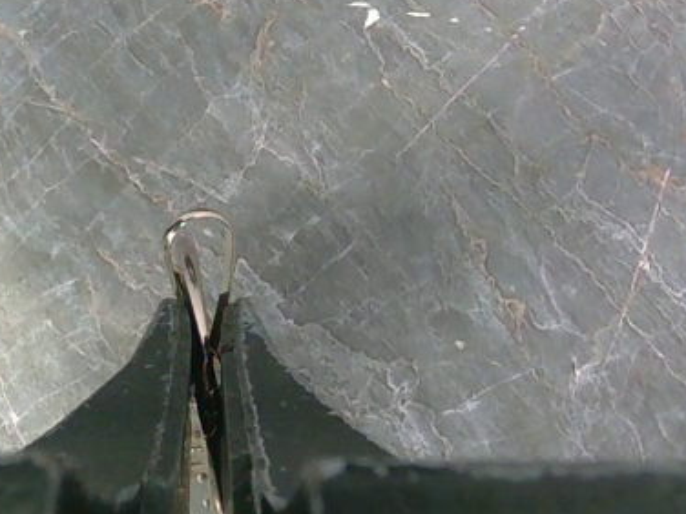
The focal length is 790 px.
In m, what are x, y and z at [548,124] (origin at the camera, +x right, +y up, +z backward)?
(0.071, 0.047, -0.290)

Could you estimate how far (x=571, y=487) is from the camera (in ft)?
0.118

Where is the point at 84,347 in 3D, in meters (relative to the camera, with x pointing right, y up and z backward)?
(-0.085, -0.030, -0.250)

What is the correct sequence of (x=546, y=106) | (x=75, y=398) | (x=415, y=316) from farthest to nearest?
(x=546, y=106), (x=415, y=316), (x=75, y=398)

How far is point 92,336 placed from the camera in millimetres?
252

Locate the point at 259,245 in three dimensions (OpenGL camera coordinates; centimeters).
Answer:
(-2.9, 0.4, -26.6)

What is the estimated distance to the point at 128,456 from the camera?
7.5cm

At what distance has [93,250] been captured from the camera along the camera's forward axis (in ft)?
0.847

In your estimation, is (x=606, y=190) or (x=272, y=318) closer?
(x=272, y=318)

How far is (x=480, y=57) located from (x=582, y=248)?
0.077 metres

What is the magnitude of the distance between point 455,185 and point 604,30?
0.276 feet

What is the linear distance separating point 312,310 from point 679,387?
11.9 centimetres

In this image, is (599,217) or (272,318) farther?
(599,217)

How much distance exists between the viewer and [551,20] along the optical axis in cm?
30.1

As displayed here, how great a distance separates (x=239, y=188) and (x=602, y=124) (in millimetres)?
130

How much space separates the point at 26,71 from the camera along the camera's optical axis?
0.886 ft

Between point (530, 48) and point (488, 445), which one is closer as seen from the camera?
point (488, 445)

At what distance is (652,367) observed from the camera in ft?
0.898

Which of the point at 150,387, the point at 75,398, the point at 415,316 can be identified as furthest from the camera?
the point at 415,316

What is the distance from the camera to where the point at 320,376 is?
259 mm

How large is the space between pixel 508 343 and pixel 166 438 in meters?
0.200

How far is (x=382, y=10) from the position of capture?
0.294m

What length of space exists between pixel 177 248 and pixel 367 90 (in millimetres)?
89
